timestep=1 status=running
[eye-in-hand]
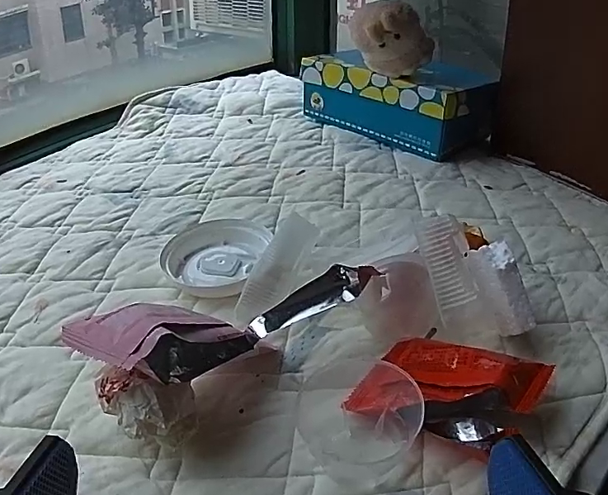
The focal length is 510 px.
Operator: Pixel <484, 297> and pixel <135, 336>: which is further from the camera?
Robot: pixel <484, 297>
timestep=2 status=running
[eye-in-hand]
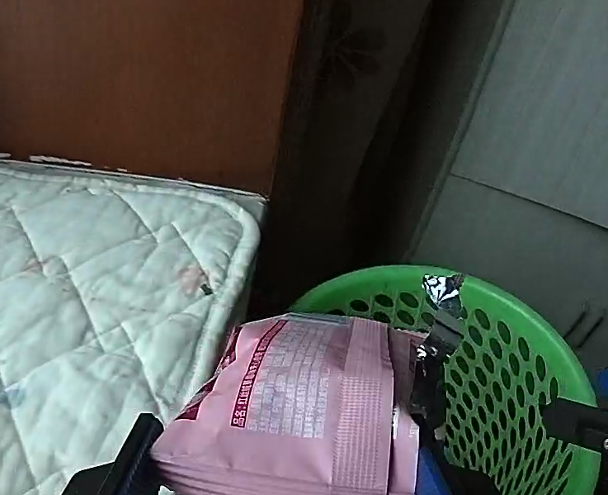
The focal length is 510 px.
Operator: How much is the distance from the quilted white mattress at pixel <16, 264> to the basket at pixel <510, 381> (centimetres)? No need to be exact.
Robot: 41 cm
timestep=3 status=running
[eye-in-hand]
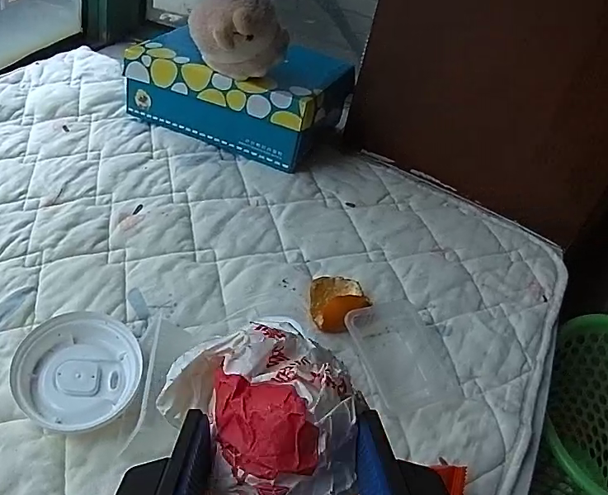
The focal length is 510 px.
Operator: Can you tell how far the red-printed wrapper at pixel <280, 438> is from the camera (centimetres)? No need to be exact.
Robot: 10 cm
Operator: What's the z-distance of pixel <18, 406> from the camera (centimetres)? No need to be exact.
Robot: 30 cm
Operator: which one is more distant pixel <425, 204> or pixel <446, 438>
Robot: pixel <425, 204>
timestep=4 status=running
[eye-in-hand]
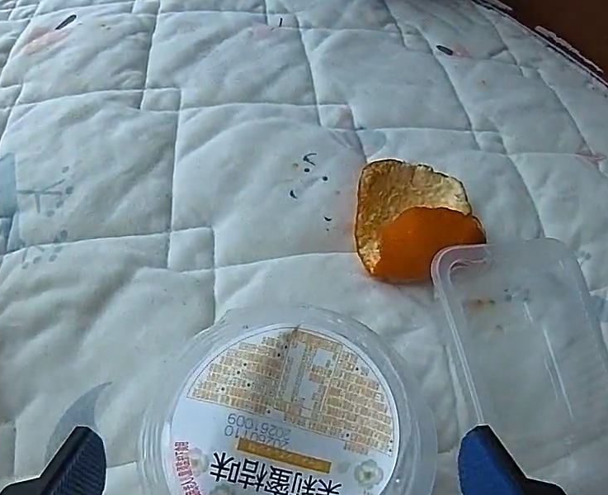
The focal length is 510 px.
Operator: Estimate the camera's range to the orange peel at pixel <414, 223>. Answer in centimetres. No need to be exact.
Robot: 17 cm
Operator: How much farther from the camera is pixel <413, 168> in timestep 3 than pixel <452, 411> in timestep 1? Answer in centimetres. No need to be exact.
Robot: 33 cm
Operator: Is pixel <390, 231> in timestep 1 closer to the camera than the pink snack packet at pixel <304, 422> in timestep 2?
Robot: no
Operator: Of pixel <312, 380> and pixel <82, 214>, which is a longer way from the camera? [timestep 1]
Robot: pixel <82, 214>
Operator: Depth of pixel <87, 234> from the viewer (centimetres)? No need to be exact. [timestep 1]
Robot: 47 cm
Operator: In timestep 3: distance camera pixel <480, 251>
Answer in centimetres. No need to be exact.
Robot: 50 cm
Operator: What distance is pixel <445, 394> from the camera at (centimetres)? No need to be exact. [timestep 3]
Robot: 37 cm
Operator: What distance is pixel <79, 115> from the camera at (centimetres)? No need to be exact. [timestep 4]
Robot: 20 cm
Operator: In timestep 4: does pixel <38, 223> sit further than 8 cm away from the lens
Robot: yes
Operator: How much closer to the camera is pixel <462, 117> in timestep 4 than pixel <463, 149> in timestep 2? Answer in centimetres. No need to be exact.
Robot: 36 cm
